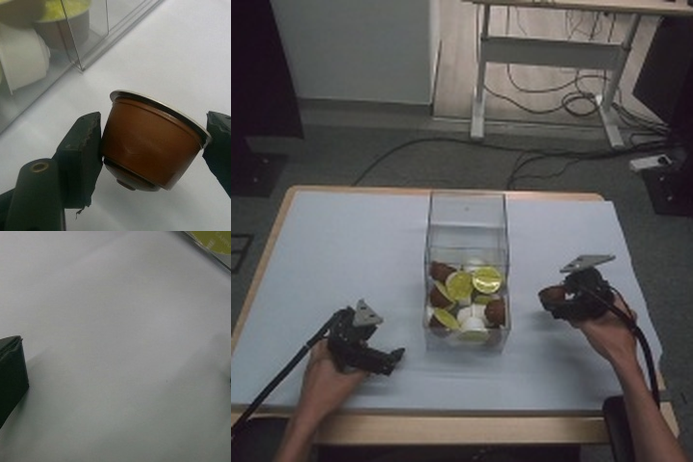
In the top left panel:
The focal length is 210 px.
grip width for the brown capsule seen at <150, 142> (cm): 3.6
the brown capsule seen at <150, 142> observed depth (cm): 7.5
